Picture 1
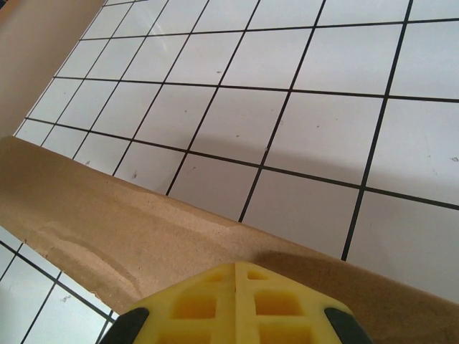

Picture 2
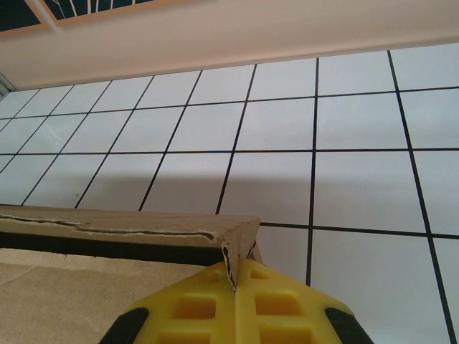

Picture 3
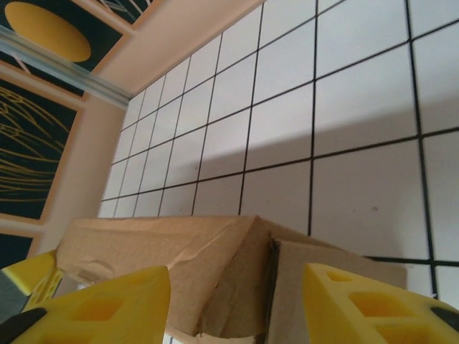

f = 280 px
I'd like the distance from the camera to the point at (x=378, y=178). About 24.6 cm.
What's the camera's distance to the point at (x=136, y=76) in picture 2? About 55.7 cm.
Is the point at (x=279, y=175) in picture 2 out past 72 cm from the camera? No.
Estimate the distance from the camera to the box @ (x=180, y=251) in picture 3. About 14.0 cm.
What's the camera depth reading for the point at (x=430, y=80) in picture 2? About 35.5 cm.
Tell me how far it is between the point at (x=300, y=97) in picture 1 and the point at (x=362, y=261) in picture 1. About 18.4 cm.
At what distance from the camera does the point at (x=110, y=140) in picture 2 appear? About 44.7 cm.
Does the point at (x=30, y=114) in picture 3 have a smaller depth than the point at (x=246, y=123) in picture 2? No.
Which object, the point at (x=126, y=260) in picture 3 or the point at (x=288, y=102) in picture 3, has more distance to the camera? The point at (x=288, y=102) in picture 3.
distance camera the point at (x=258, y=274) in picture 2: About 8.1 cm.
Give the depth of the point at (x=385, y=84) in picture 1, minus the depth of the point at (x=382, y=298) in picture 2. 6.0 cm.
